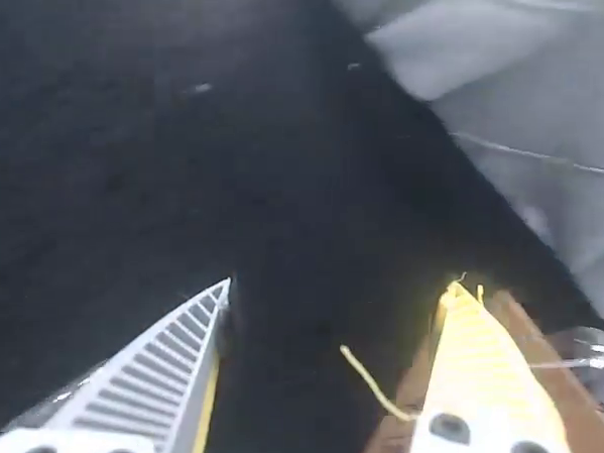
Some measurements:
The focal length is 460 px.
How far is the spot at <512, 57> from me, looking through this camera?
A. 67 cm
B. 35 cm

B.

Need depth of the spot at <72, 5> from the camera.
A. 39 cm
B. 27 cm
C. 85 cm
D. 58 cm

B.

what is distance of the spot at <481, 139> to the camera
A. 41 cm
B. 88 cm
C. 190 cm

A.

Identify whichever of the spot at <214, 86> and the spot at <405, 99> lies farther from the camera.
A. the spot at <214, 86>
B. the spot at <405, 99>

B.

